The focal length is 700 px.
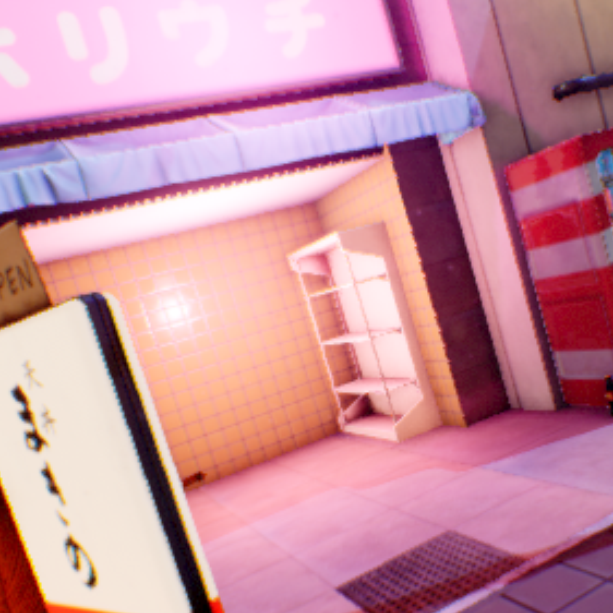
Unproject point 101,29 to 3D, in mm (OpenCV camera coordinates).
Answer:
(-1352, -1867, 5196)

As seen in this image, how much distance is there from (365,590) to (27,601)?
163 centimetres

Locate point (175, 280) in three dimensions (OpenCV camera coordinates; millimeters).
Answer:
(-1253, -227, 7285)

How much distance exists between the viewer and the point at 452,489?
4589mm

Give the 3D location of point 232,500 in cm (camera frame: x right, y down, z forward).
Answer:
(-62, 174, 619)

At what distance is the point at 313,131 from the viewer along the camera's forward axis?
200 inches

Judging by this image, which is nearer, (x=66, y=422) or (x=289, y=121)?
(x=66, y=422)

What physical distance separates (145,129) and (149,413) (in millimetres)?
3670

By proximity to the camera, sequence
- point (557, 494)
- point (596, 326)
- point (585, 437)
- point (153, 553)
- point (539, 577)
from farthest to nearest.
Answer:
point (596, 326) > point (585, 437) > point (557, 494) > point (539, 577) > point (153, 553)

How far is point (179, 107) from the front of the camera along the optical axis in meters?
5.38

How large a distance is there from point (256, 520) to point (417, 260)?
2.59 metres

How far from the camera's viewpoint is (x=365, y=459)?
6147 millimetres

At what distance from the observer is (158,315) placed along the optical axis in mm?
7195

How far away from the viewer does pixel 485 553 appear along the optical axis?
3455mm

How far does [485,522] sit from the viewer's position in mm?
3849

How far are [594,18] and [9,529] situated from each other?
6178mm

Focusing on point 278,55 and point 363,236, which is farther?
point 363,236

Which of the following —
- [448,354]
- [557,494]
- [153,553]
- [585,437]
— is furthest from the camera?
[448,354]

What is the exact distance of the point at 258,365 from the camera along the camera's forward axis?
24.5ft

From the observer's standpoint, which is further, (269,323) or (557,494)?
(269,323)

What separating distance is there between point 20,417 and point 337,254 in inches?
217

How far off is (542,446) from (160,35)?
4.03 m

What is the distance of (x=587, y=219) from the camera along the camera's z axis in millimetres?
4940
